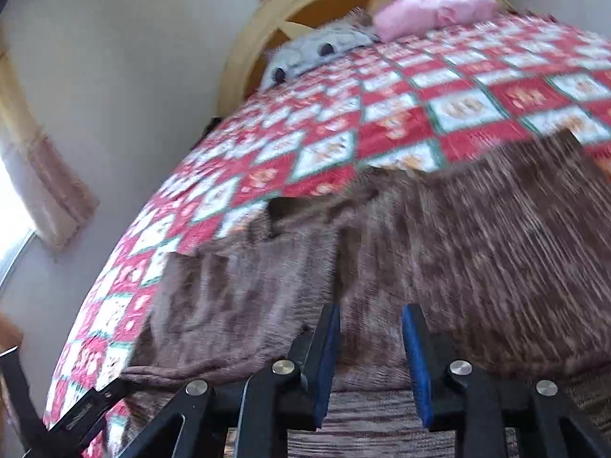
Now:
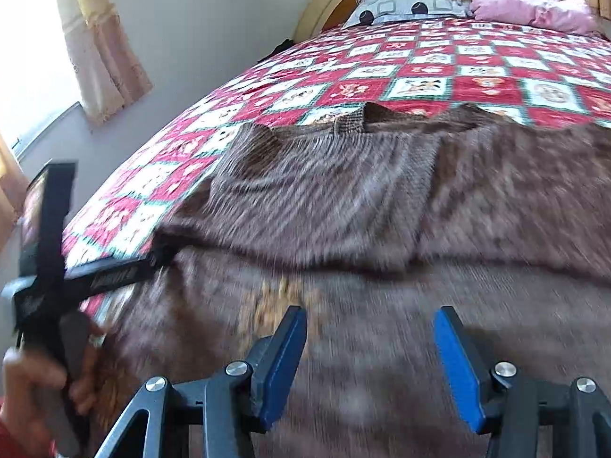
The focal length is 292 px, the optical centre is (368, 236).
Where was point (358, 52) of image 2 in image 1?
[272, 121]
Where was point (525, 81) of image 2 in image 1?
[433, 103]
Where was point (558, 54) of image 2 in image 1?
[467, 53]
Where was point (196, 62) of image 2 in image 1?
[134, 164]
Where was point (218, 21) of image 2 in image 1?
[144, 118]
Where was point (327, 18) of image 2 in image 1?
[243, 85]
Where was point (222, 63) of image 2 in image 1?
[159, 158]
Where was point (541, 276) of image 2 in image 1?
hidden
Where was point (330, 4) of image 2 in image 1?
[243, 70]
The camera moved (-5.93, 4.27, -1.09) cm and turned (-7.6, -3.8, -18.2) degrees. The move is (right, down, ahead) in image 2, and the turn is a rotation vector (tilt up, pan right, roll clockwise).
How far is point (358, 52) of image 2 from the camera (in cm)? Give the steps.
Same point in image 1: (272, 121)
Lens distortion: too large to triangulate
Depth by eye ≈ 65.0 cm
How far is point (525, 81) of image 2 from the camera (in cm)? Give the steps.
Same point in image 1: (433, 103)
Lens distortion: too large to triangulate
Depth by eye ≈ 32.7 cm
